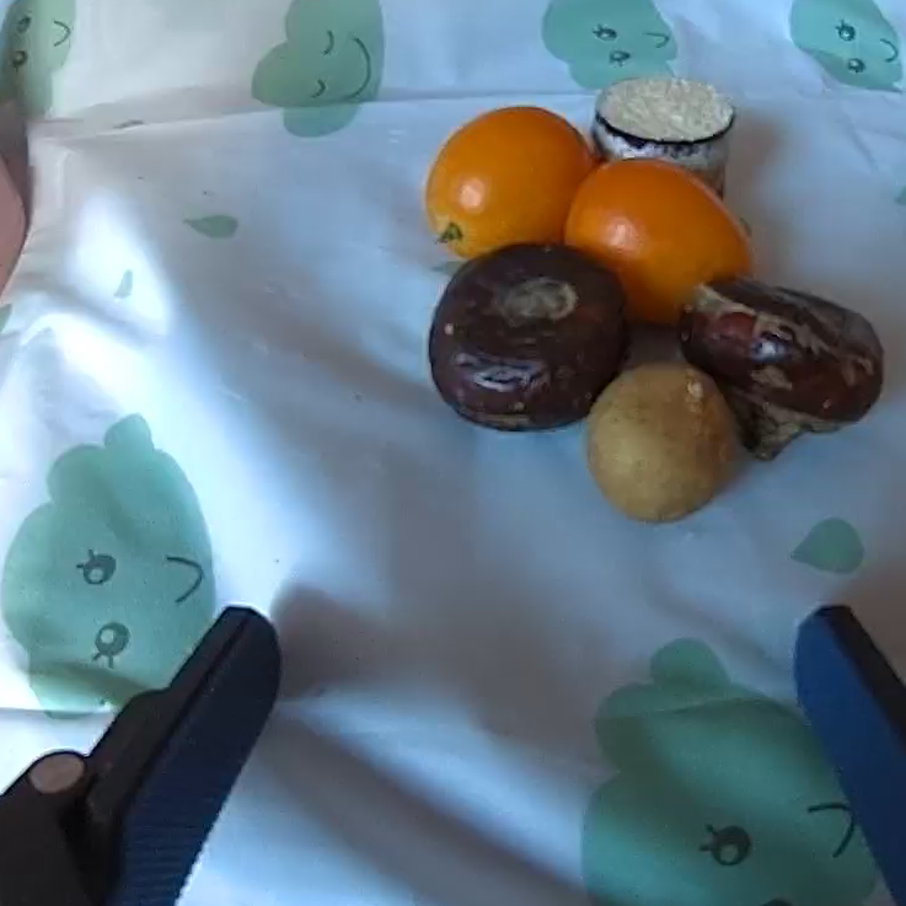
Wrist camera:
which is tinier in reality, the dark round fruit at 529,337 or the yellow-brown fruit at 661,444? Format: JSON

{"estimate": "yellow-brown fruit"}

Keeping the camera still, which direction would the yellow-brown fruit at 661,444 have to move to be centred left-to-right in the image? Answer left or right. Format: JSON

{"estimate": "left"}

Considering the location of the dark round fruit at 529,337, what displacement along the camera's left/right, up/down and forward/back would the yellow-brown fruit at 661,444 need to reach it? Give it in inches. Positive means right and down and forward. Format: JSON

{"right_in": -0.8, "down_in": -0.7, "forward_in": 0.5}

